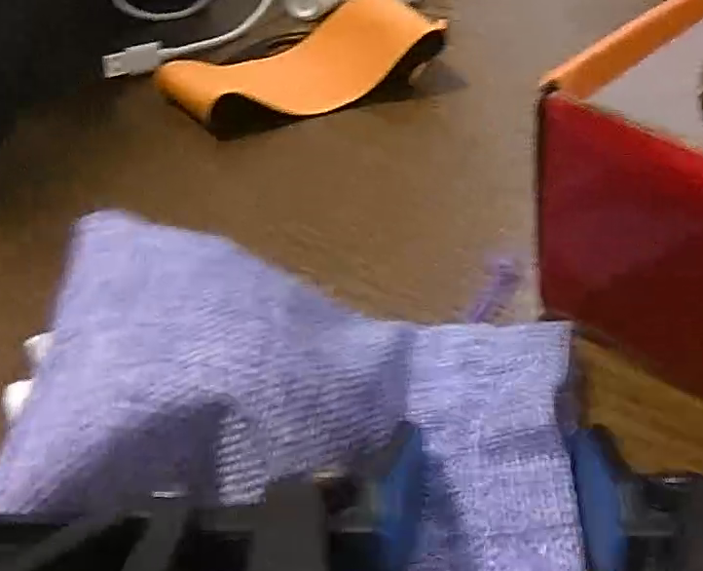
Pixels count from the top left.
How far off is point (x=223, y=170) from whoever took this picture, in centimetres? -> About 28.6 cm from the camera.
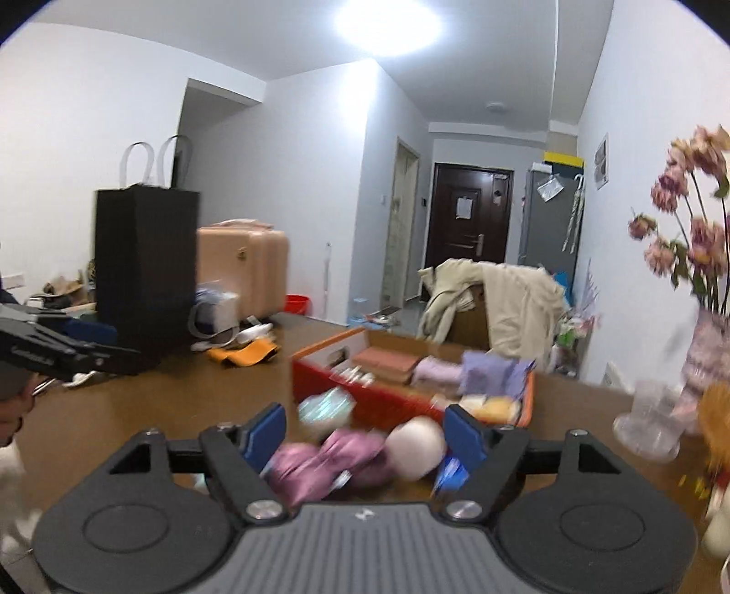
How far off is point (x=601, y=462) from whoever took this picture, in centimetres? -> About 6.8 cm from the camera.
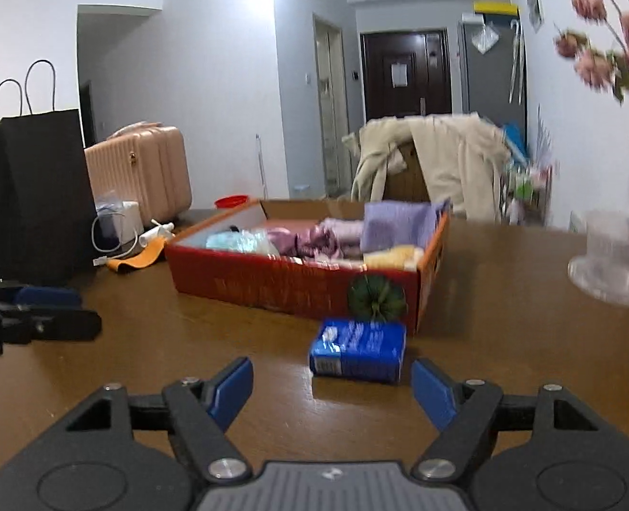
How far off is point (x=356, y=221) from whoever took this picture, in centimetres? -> About 52.3 cm from the camera.
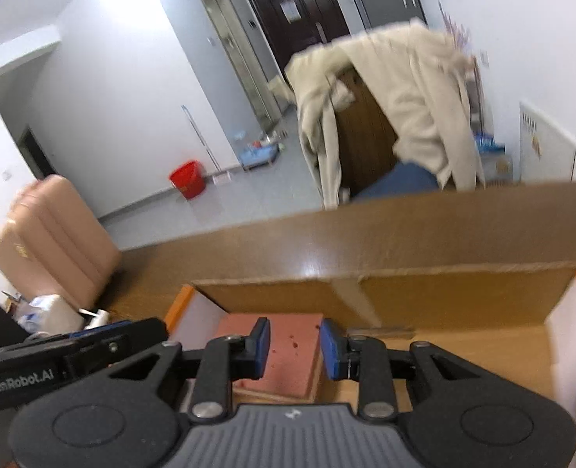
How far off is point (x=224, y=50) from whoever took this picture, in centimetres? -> About 263.6 cm from the camera.
